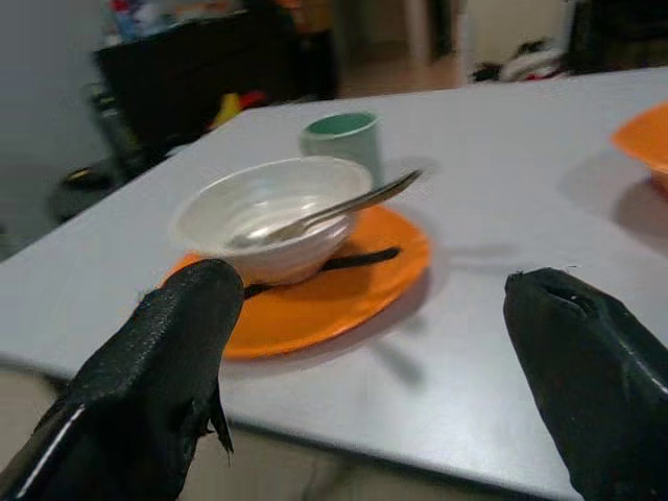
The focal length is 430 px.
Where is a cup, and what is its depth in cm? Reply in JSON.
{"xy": [347, 136], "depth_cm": 40.9}
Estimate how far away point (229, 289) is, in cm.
9.5
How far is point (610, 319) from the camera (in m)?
0.071
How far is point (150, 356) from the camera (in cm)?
6.3
